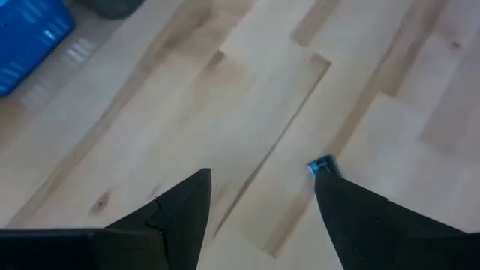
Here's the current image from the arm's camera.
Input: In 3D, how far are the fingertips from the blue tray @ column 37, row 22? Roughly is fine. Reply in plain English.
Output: About 21 centimetres straight-line.
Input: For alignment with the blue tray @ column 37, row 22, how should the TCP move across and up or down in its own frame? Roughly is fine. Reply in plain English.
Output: It's 17 centimetres left and 7 centimetres up in the gripper's frame.
